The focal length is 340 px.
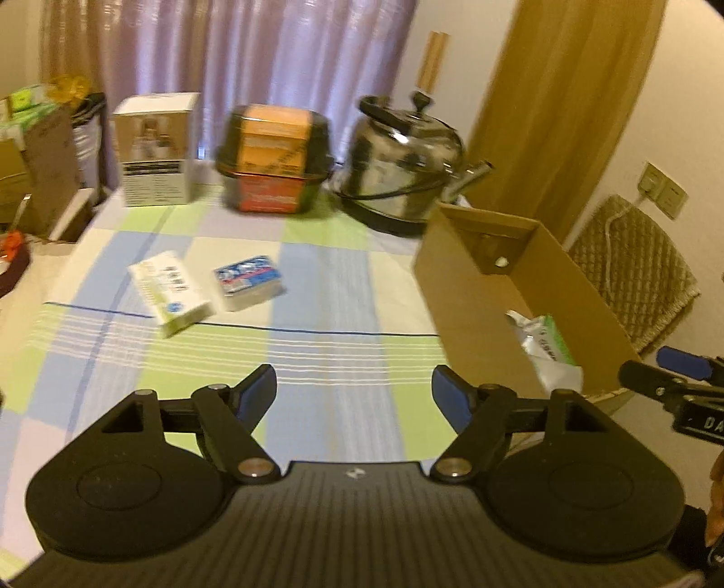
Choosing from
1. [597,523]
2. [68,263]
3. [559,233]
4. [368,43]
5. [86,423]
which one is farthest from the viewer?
[368,43]

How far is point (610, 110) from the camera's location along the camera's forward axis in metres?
0.657

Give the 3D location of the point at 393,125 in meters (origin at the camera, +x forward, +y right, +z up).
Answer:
(0.465, 0.056, 0.246)

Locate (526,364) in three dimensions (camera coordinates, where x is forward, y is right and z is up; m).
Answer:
(0.281, 0.158, -0.070)

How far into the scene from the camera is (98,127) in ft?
3.449

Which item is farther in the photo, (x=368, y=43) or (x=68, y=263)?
(x=368, y=43)

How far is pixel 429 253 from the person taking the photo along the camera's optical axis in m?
0.486

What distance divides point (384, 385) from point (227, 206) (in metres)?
0.415

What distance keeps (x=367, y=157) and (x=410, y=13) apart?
1103mm

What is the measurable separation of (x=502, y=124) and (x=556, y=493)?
0.847 metres

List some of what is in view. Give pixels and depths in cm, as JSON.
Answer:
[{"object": "white carton", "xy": [156, 149], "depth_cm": 45.2}, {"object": "blue-topped pack", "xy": [250, 282], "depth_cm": 41.3}, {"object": "open cardboard box", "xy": [457, 289], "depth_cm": 40.9}, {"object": "steel kettle", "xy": [401, 167], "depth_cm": 54.0}]

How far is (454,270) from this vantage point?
416 millimetres

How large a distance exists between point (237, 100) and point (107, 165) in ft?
2.500

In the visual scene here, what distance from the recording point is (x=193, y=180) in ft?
1.831

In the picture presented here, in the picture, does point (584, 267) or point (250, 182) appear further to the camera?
point (584, 267)

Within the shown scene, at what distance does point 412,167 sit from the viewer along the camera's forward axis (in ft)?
1.761

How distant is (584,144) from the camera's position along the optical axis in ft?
2.429

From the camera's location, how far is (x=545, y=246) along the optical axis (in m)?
0.503
